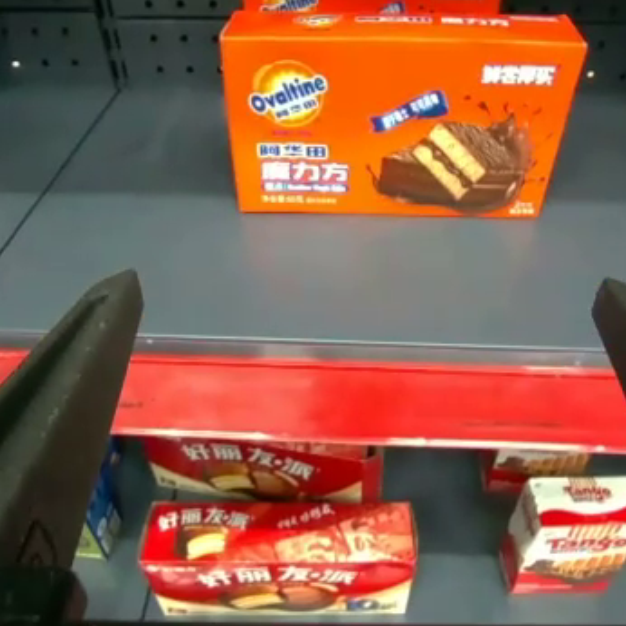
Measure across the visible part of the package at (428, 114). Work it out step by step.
Physical size: about 18.1 cm
Opposite edges: (229, 112), (567, 117)
Apparent size = sqrt((567 - 229)^2 + (117 - 112)^2) = 338 px
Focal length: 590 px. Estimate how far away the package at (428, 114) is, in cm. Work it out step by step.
Depth = focal length * physical size / apparent size = 590 * 18.1 / 338 = 31.6 cm
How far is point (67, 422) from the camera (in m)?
0.09
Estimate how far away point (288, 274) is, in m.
0.31
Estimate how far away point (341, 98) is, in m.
0.31
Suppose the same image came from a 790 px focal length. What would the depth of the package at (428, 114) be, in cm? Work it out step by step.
Depth = focal length * physical size / apparent size = 790 * 18.1 / 338 = 42.3 cm
